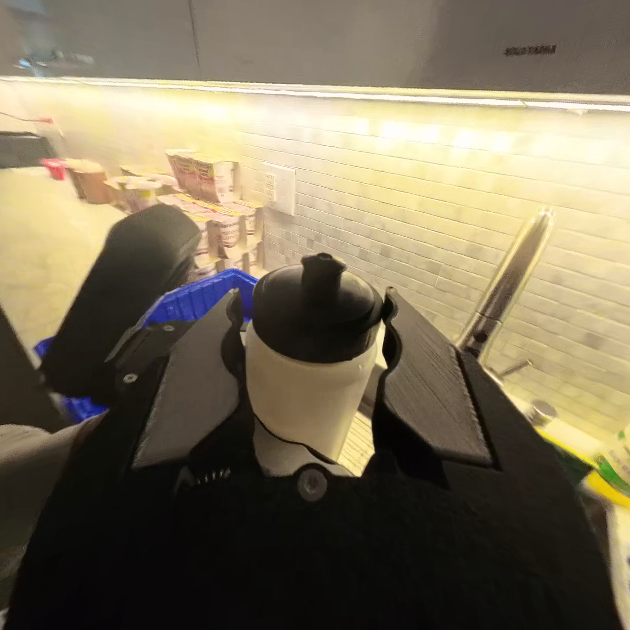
(1) Which one is closer to the lens, the black cap at pixel (317, 306) or the tile wall at pixel (426, 211), in this image?
Solution: The black cap.
(2) At what distance from the camera does pixel (243, 71) appear (inches)? A rough figure will do. Say it as you would aloud.
Solution: Eleven inches.
(3) I'd like the distance from the camera to pixel (135, 67). Measure in inches. A rough figure will do. Say it as you would aloud.
Solution: Fifteen inches.
(4) Where along the depth axis is pixel (218, 348), counting from the camera (inches)? A rough figure will do. Say it as you would aloud.
Solution: Four inches.
(5) How far into the scene is pixel (111, 487), counting from the camera (inches)? A rough figure will do. Say it as you would aloud.
Solution: Two inches.
(6) Which one is less deep in the scene, pixel (248, 585) or pixel (509, 129)?
Solution: Pixel (248, 585).
(7) In the actual world, the black cap at pixel (317, 306) is how far from pixel (135, 67) (inches)? A rough figure will do. Say it as you would aloud.
Solution: Nineteen inches.
(8) What is the true 3D distance from pixel (111, 487) to the tile wall at pixel (426, 211) (inches)? A rough figure will do. Say it as you would aloud.
Solution: Twenty-three inches.
